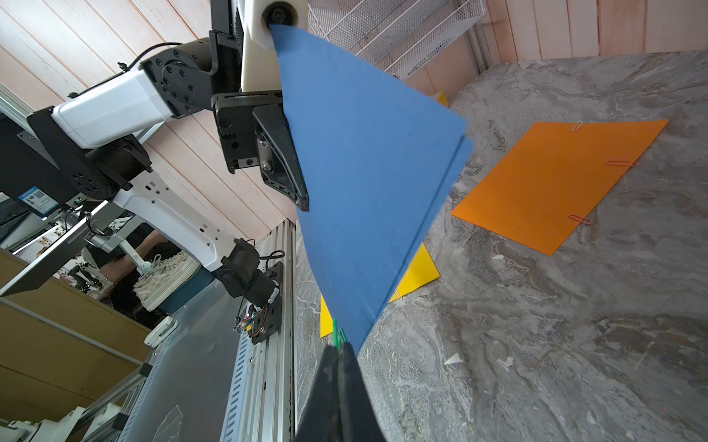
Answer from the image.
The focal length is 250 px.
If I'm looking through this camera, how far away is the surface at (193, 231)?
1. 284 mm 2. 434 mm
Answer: 2
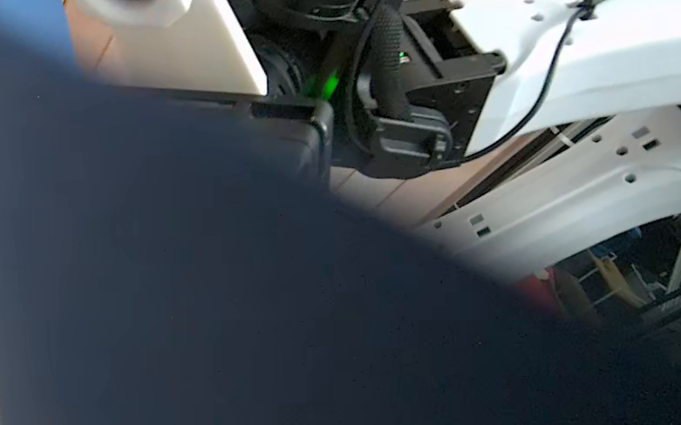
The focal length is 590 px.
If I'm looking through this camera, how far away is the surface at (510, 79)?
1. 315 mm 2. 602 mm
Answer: 1
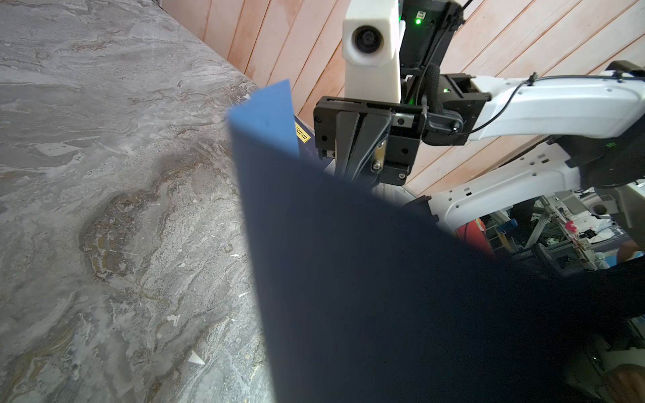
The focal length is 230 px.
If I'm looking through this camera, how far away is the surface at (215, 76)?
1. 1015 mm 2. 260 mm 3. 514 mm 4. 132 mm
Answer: 3
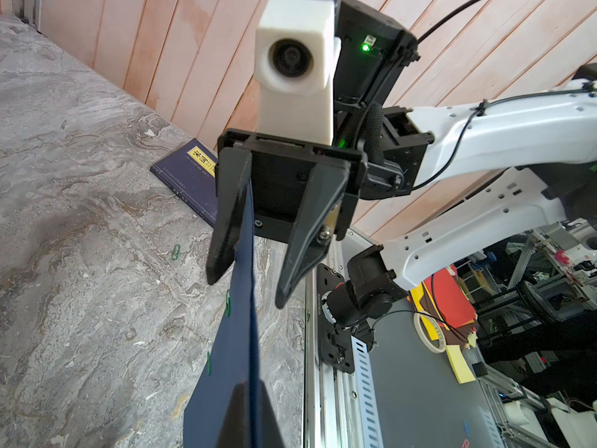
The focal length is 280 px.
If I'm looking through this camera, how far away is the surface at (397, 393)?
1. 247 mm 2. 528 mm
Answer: 2
